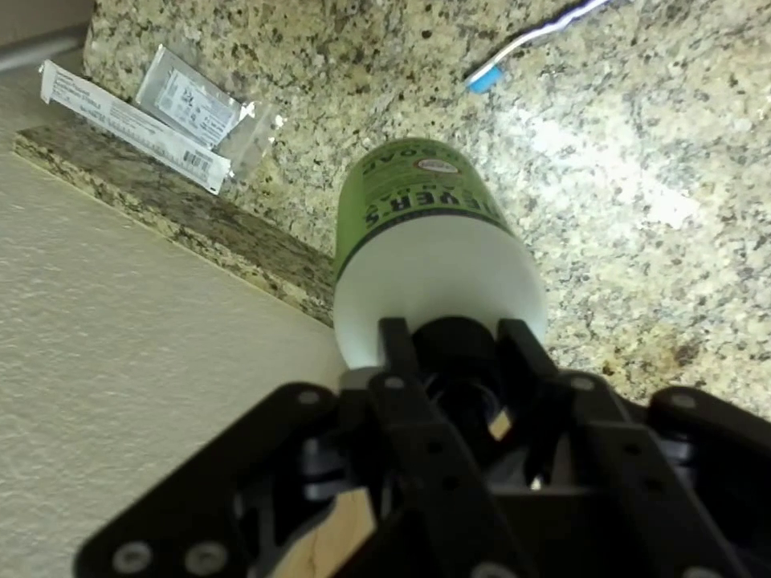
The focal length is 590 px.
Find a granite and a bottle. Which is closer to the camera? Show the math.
Granite: at (643, 131), depth ≈ 42.7 cm
Bottle: at (433, 259), depth ≈ 17.6 cm
Depths: 17.6 < 42.7
Answer: bottle
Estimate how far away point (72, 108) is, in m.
0.510
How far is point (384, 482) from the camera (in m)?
0.106
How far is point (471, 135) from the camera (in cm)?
45.5
